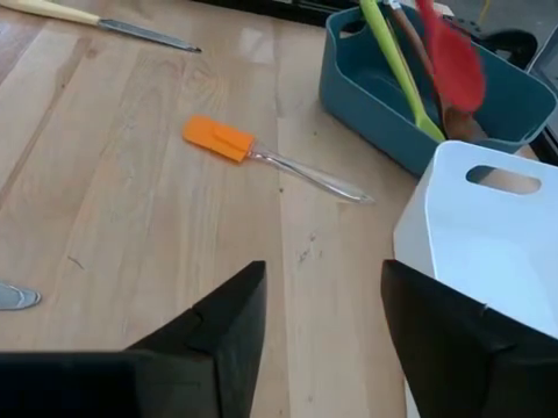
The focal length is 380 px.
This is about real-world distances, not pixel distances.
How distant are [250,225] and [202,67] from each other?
200 mm

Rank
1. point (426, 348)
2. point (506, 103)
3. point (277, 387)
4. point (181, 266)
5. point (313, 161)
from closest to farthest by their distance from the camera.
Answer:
point (426, 348) < point (277, 387) < point (181, 266) < point (313, 161) < point (506, 103)

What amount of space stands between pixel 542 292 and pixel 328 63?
26.2cm

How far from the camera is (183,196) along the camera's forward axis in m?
0.280

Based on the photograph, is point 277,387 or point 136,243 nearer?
point 277,387

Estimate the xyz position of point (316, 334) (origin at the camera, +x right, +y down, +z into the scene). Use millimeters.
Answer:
(24, 79, 235)

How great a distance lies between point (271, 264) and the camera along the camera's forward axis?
260mm

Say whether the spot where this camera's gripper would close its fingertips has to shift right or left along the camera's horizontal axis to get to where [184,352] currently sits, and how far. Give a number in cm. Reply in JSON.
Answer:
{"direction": "left", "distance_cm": 2.7}

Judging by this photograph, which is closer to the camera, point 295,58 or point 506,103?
point 506,103

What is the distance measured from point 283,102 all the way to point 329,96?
0.048m

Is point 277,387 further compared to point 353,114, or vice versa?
point 353,114

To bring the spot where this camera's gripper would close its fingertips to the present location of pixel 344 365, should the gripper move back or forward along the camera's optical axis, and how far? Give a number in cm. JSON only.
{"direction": "forward", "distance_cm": 11.7}

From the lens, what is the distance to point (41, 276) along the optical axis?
0.223 metres

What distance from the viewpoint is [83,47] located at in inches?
14.44

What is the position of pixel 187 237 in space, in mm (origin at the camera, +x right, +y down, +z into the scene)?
(-63, 20, 260)

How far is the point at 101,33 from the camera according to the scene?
0.389m

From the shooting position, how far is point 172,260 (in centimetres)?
24.6

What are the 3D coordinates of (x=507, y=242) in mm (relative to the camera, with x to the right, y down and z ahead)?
(192, 28, 309)

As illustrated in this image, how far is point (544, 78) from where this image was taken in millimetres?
2590

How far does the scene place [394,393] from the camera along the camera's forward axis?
221 millimetres

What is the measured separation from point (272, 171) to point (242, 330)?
0.813 ft

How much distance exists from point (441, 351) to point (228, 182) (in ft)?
0.793

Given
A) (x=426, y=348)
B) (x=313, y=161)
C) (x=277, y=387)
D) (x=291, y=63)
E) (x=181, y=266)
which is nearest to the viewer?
(x=426, y=348)

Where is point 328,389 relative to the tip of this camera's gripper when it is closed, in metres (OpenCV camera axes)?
(0.016, 0.085, 0.106)

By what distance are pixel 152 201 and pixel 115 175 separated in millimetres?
36

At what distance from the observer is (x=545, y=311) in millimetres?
276

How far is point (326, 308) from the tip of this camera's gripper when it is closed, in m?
0.147
